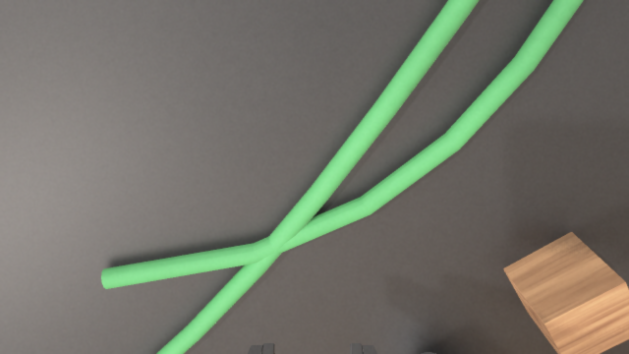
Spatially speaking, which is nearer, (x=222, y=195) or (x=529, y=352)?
(x=222, y=195)

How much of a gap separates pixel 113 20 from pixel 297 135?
2.35 inches

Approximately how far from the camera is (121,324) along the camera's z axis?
170 millimetres

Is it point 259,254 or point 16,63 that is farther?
point 259,254

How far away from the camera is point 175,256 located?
0.158 meters

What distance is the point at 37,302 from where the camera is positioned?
0.161 meters

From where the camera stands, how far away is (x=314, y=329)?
0.600 ft

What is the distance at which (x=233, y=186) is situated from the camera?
149 millimetres

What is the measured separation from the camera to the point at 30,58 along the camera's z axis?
0.405 feet

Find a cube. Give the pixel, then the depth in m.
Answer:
(573, 297), 0.155 m

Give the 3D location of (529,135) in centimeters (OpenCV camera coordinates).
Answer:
(7.2, -1.4, 15.3)

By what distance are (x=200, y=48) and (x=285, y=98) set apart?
1.10 inches

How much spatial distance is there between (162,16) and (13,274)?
10.2 centimetres

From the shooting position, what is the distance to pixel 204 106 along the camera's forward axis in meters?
0.135

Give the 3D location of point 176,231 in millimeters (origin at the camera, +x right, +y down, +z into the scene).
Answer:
(-46, 18, 154)

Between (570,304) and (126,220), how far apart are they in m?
0.151

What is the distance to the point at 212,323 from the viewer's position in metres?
0.166
